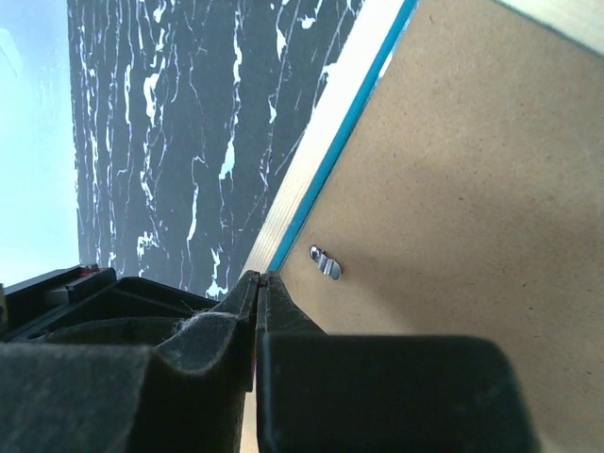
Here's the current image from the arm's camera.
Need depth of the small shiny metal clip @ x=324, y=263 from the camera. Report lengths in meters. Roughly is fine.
0.18 m
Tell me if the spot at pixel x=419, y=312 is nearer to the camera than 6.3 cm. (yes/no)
No
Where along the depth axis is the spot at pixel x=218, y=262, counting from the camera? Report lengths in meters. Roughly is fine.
0.28 m
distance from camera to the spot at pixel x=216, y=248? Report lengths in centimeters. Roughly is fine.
28 cm
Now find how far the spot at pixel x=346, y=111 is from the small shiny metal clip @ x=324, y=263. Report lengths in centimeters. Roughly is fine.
6 cm
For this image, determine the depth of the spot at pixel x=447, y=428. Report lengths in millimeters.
30 mm
